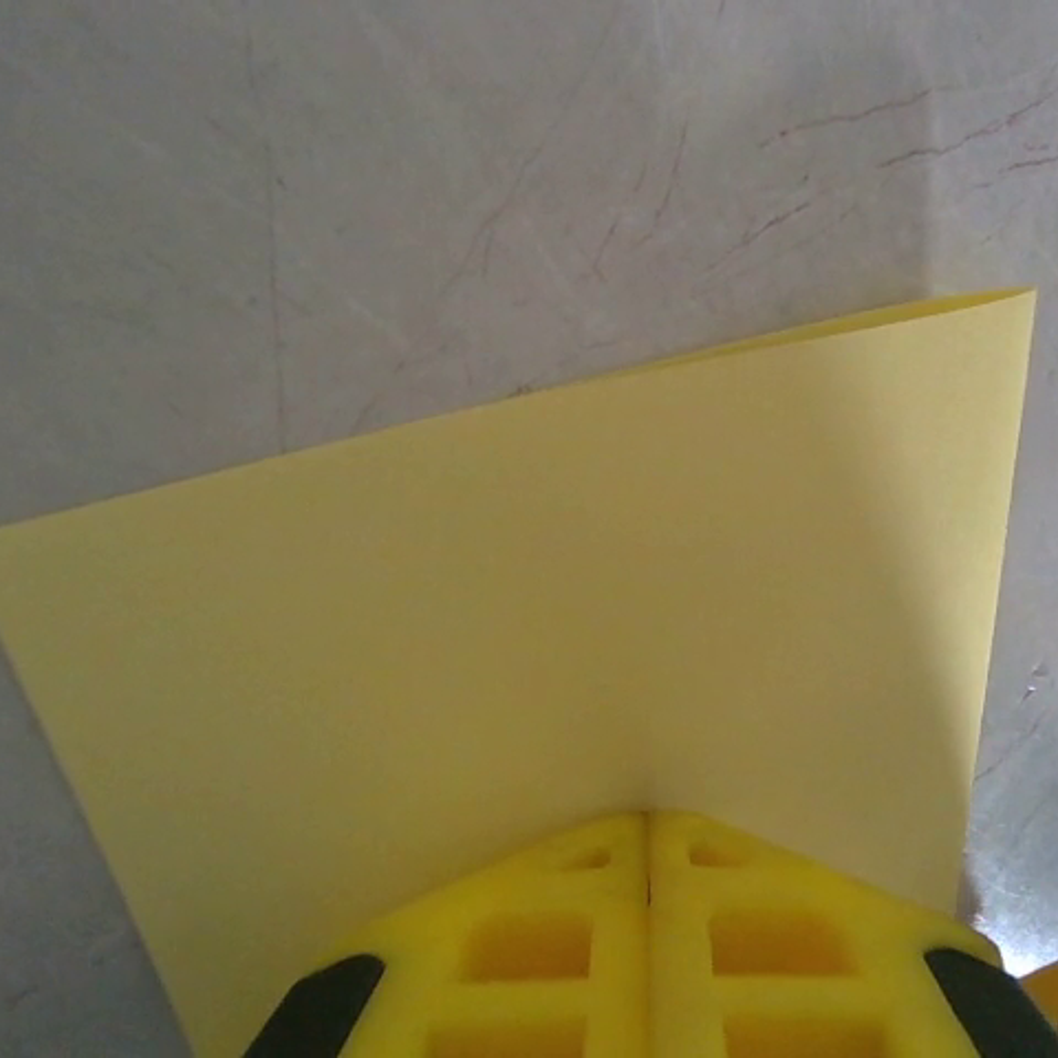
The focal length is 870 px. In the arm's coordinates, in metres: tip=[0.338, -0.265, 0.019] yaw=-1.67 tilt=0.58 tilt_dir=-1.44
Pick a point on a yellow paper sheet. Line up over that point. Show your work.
Yellow paper sheet: pixel (331, 673)
Going straight down, the gripper lands at: (640, 852)
Error right in the picture ~ -0.029 m
Error up in the picture ~ 0.031 m
Picture right, in the arm's axes = (cos(yaw), sin(yaw)) = (cos(-1.67), sin(-1.67)) = (-0.099, -0.995)
Picture up, in the arm's axes = (-sin(yaw), cos(yaw)) = (0.995, -0.099)
Move = error right * picture right + error up * picture up = -0.029 * (-0.099, -0.995) + 0.031 * (0.995, -0.099) = (0.034, 0.026) m
New position = tip + move = (0.338, -0.265) + (0.034, 0.026) = (0.372, -0.239) m
Length of the move = sqrt(0.034**2 + 0.026**2) = 0.043 m
Lined up already (within 0.02 m)? 0.043 >= 0.02, so no
